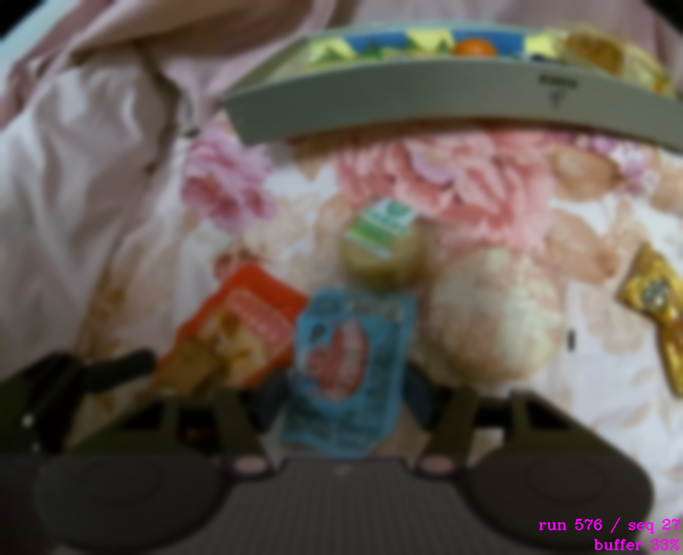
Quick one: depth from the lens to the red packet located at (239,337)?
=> approx. 7.0 in
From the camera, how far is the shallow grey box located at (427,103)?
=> approx. 5.4 in
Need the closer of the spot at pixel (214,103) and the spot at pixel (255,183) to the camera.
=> the spot at pixel (255,183)
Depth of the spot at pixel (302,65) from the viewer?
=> approx. 10.8 in
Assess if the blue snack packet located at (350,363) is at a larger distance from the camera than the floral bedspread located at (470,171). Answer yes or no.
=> no
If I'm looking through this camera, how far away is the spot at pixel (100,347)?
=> approx. 8.0 in
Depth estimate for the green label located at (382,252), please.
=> approx. 6.6 in
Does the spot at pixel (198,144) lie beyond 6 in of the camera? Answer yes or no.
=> yes
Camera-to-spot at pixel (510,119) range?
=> approx. 6.0 in
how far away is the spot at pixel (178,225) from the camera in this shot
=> approx. 10.1 in
